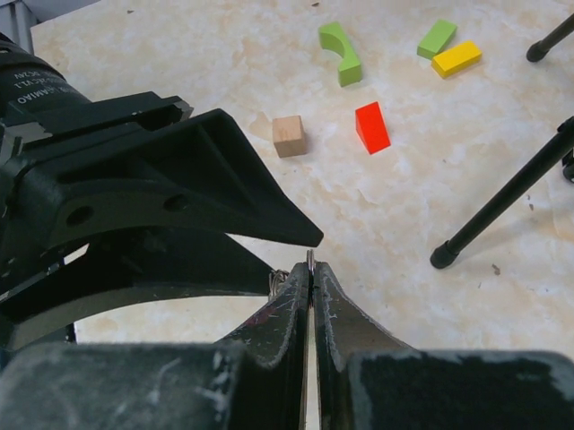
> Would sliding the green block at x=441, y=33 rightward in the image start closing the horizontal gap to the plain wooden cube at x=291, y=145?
No.
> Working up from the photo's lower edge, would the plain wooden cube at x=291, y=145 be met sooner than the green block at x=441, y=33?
Yes.
